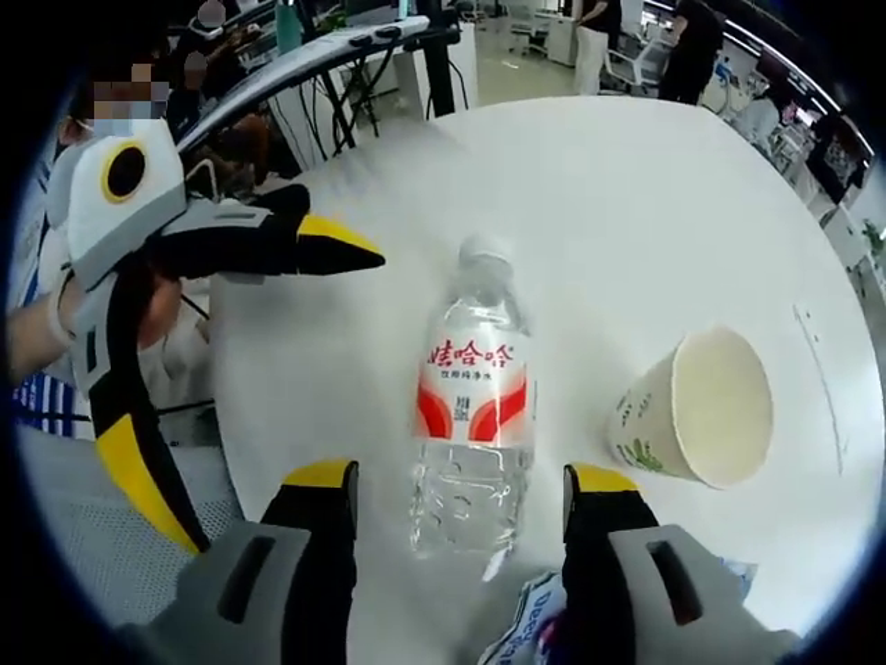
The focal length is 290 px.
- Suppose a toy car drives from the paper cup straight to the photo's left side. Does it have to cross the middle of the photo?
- yes
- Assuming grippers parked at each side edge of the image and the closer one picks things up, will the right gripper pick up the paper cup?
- yes
